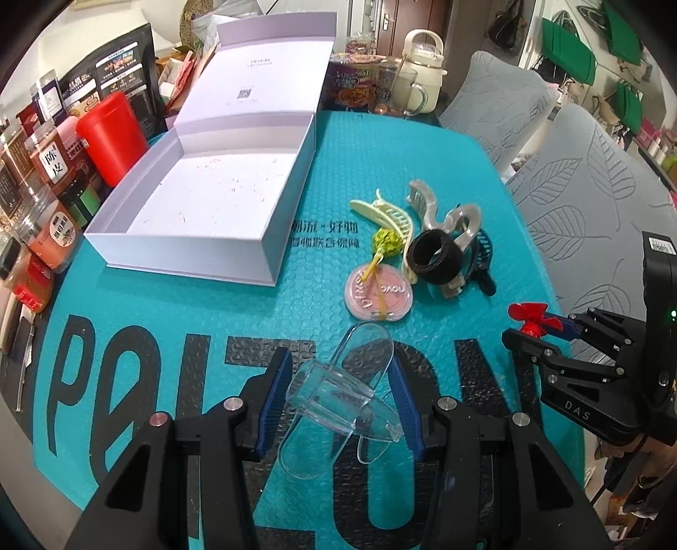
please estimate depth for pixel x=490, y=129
The camera is 50.8 centimetres from pixel x=490, y=129.

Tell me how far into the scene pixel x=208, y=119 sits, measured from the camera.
Estimated at 27.6 centimetres.

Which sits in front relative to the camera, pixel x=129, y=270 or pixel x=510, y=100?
That would be pixel x=129, y=270.

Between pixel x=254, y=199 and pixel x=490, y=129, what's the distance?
Close to 64.0 centimetres.

